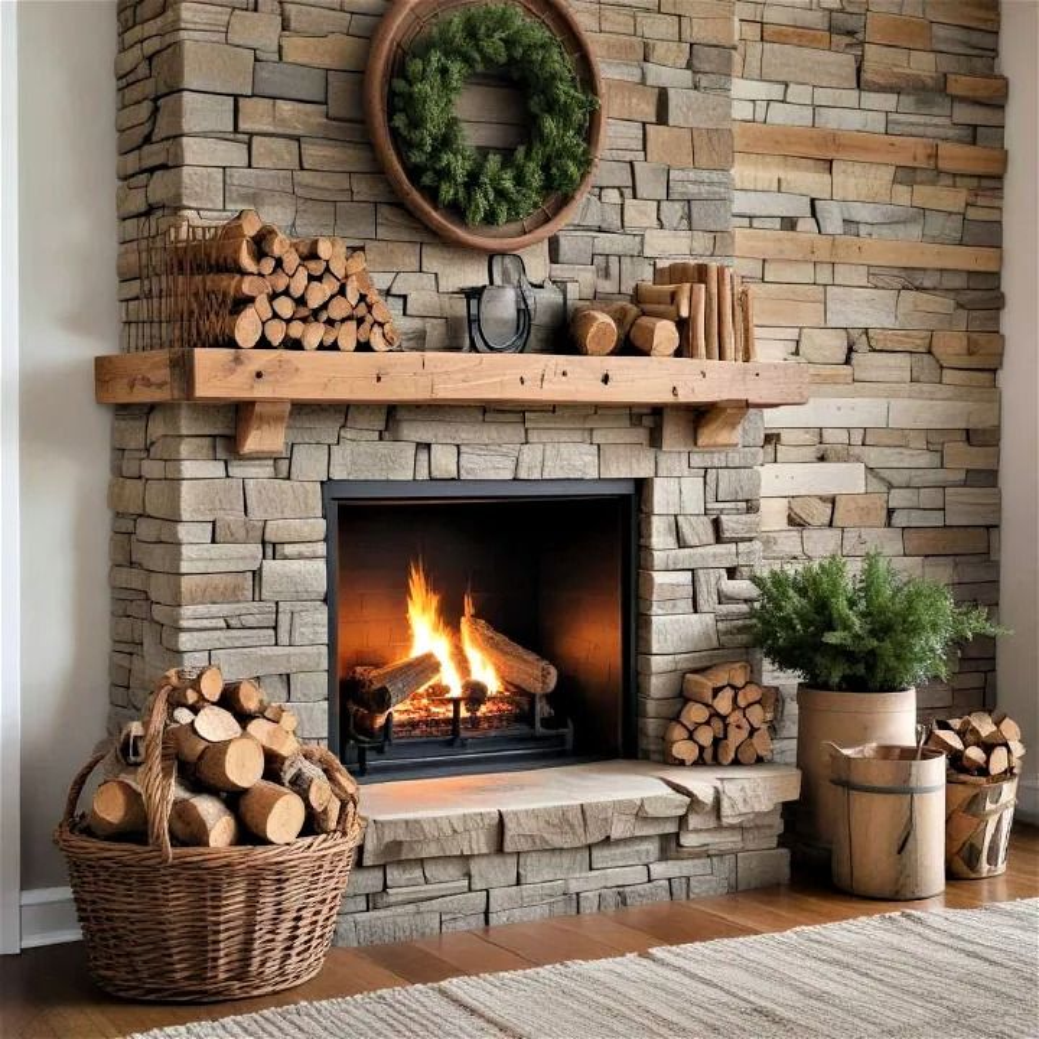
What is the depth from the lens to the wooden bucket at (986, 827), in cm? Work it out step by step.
Edges: (980, 780), (980, 879)
Physical span across the view ≈ 26.3 cm
Span in pixels = 879 − 780 = 99 px
Focal length ≈ 1730 px
Depth = focal length × physical span ÷ span in pixels = 1730 × 26.3 ÷ 99 = 459.6 cm
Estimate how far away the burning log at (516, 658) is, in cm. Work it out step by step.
Edges: (468, 631), (555, 687)
Physical span across the view ≈ 28.5 cm
Span in pixels = √((555 − 468)² + (687 − 631)²) = 103 px
Depth = focal length × physical span ÷ span in pixels = 1730 × 28.5 ÷ 103 = 478.7 cm
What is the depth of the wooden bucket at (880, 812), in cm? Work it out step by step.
Edges: (887, 744), (887, 900)
Physical span across the view ≈ 39.2 cm
Span in pixels = 900 − 744 = 156 px
Depth = focal length × physical span ÷ span in pixels = 1730 × 39.2 ÷ 156 = 434.7 cm
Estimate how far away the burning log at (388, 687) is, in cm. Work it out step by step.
Edges: (349, 694), (439, 671)
Physical span across the view ≈ 24.8 cm
Span in pixels = √((439 − 349)² + (694 − 671)²) = 93 px
Depth = focal length × physical span ÷ span in pixels = 1730 × 24.8 ÷ 93 = 461.3 cm
